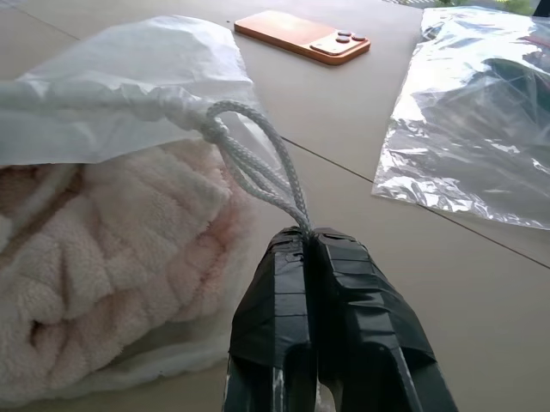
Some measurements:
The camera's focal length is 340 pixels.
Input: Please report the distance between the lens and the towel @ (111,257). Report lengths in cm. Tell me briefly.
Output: Approximately 10.9 centimeters.
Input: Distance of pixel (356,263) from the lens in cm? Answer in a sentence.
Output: I'd estimate 7.2 centimeters.
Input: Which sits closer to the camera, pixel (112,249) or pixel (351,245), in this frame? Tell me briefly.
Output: Should be pixel (351,245).
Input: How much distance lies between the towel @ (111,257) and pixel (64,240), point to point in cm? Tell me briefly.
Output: Around 1.7 centimeters.
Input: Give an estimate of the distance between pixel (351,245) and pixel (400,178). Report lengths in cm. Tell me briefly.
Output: Best guess: 16.6 centimeters.
